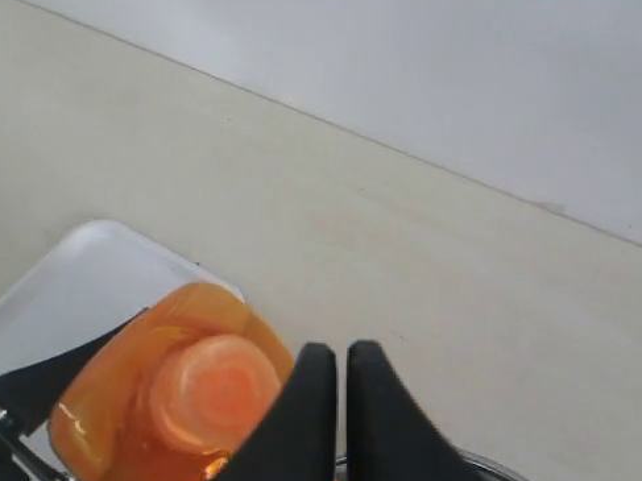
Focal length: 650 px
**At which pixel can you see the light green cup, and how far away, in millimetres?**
No light green cup in view, so I can't say.

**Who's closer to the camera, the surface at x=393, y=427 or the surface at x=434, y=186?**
It looks like the surface at x=393, y=427 is nearer.

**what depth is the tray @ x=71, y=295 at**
Maybe 541 mm.

